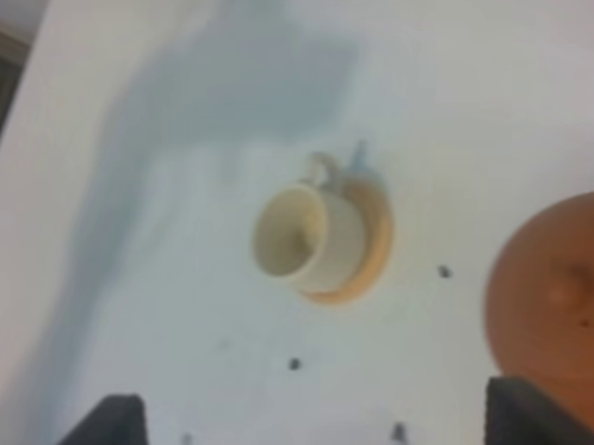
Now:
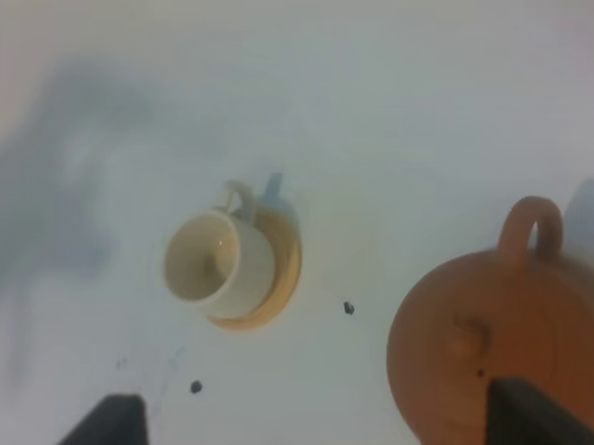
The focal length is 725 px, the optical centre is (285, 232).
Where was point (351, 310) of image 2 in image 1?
[447, 274]
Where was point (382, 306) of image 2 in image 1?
[480, 267]
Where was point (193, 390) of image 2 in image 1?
[292, 368]
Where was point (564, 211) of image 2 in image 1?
out of view
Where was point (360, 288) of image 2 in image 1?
[456, 250]
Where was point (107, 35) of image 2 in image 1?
[190, 25]
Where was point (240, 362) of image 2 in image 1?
[336, 336]
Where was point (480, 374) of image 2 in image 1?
[584, 324]
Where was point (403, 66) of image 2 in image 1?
[488, 13]
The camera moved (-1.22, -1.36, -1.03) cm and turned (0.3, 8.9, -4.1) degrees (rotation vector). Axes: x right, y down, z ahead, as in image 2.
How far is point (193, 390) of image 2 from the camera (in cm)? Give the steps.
In image 1: (292, 368)
Lens distortion: small
Without the rotation = (292, 368) rotated by (-0.3, -8.9, 4.1) degrees = (169, 370)
Disparity in x = 169 - 193 = -24 px
Pixels from centre = 169 - 285 = -116 px
Depth = (focal length · move right - pixels from centre · move ahead) / disparity = (725 · (-1.22) - (-116) · (-1.03)) / (-24) = (-884.5 - 119.48) / (-24) = -1003.98 / (-24) = 41.8 cm
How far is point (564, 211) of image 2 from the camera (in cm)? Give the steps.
In image 1: out of view, so can't triangulate
Depth ≈ 32.7 cm
